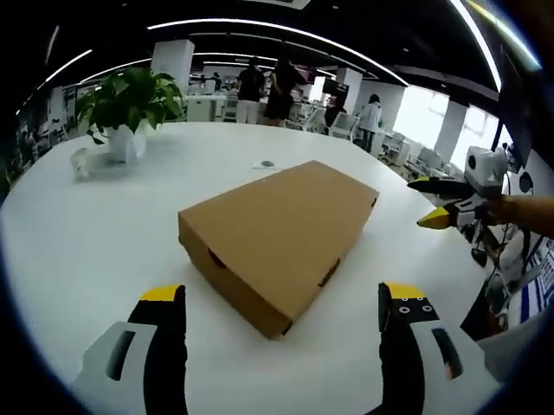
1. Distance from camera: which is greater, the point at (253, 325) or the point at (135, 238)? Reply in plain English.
It's the point at (135, 238).
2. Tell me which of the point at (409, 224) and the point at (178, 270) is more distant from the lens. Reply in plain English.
The point at (409, 224), I'd say.
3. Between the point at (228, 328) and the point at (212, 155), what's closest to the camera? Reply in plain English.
The point at (228, 328) is closer to the camera.
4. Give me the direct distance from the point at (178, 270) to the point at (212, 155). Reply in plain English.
The distance is about 415 mm.
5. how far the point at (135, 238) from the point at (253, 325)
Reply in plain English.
Roughly 230 mm.
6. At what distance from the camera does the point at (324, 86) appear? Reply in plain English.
That's 3167 mm.
